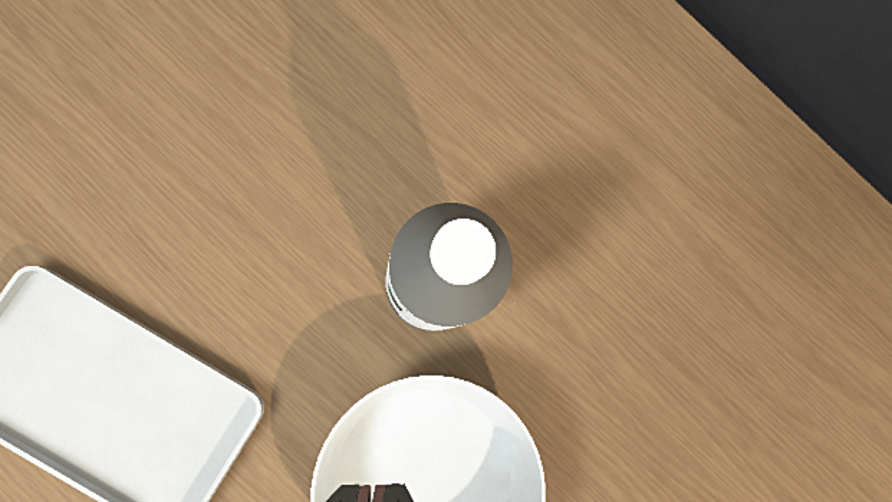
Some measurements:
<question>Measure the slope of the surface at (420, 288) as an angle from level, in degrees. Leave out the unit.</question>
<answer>60</answer>
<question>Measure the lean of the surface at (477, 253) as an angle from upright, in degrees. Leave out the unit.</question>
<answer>90</answer>
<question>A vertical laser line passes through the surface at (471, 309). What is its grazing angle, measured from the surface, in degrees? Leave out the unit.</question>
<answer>30</answer>
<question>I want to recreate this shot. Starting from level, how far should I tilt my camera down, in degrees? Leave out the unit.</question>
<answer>81</answer>
